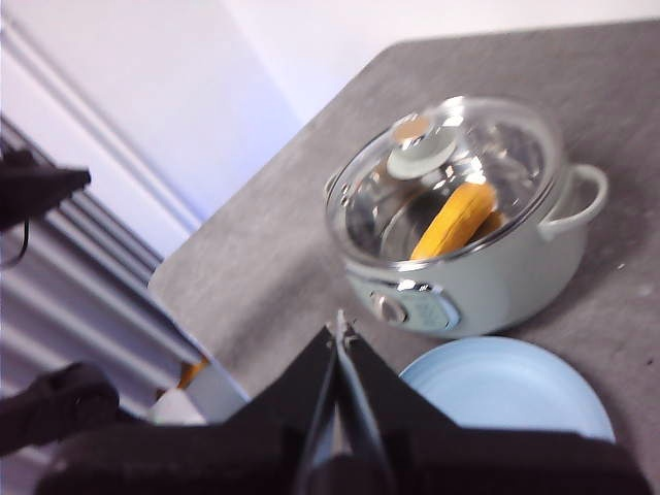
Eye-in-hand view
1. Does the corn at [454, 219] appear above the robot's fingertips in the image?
yes
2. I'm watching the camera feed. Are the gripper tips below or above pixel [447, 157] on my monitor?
below
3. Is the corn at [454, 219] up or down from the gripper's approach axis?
down
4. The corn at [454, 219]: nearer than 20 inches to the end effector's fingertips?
yes
